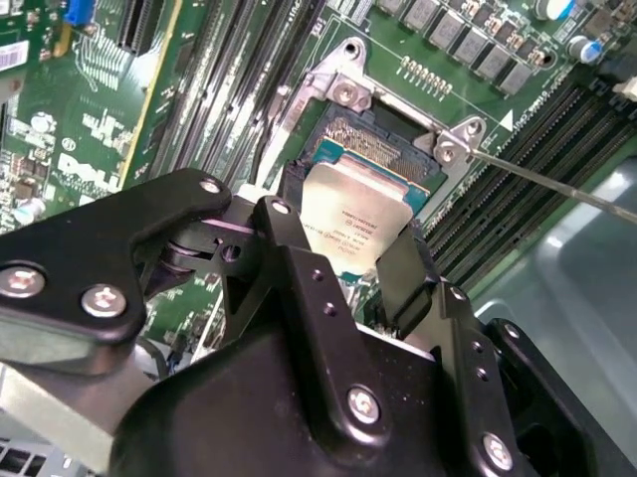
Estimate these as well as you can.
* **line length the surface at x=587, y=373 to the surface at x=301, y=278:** 123 millimetres.
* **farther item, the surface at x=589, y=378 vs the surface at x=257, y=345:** The surface at x=589, y=378.
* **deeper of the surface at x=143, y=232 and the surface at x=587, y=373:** The surface at x=587, y=373.
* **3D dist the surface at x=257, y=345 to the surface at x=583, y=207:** 165 millimetres.
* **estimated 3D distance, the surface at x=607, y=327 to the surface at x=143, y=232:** 157 millimetres.
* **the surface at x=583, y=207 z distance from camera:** 171 millimetres.
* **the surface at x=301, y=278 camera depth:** 81 millimetres.
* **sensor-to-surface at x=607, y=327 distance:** 141 millimetres.
